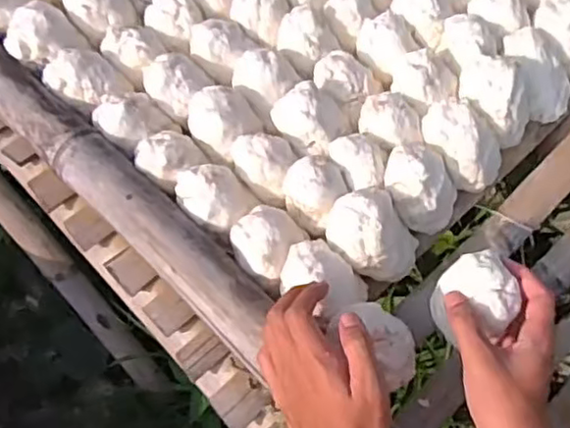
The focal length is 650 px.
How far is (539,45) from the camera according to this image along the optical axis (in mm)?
717

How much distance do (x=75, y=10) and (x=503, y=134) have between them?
0.49 meters

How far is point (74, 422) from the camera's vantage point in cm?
128.3

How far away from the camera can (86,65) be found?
2.261ft

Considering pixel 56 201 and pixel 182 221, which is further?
pixel 56 201

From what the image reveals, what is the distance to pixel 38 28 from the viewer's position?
700mm

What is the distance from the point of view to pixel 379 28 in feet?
2.38

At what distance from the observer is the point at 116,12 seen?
73.3cm

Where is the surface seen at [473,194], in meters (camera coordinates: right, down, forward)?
(0.202, -0.021, 0.700)

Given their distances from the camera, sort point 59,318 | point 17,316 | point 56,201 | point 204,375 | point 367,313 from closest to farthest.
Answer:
point 367,313, point 204,375, point 56,201, point 59,318, point 17,316

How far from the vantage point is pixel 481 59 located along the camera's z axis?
27.06 inches

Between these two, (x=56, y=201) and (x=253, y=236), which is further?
(x=56, y=201)

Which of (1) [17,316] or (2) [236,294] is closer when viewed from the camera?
(2) [236,294]

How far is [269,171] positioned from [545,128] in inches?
13.30

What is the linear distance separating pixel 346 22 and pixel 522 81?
203mm

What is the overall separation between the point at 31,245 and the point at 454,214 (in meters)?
0.72

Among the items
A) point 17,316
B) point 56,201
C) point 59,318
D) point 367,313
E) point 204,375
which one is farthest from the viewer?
point 17,316

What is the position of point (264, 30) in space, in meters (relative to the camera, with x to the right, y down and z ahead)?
(-0.023, -0.208, 0.744)

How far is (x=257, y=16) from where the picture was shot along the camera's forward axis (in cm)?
73.9

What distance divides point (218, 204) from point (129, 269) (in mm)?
130

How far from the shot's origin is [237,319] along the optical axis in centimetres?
57.5

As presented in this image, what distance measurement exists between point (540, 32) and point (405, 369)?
16.28 inches

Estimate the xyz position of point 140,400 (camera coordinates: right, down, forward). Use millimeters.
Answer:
(-269, 347, 1226)
